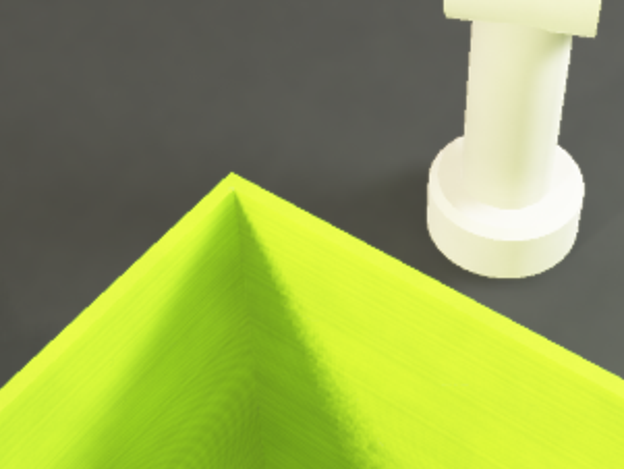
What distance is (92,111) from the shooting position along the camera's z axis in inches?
26.86

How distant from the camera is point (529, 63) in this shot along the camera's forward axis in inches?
20.11

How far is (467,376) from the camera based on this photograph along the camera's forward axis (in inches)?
12.86

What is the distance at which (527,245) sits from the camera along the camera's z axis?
575 millimetres

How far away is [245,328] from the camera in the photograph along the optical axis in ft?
1.26

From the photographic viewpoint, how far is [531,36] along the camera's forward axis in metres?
0.50

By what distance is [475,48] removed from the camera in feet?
1.72

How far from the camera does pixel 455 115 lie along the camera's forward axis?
0.67 m
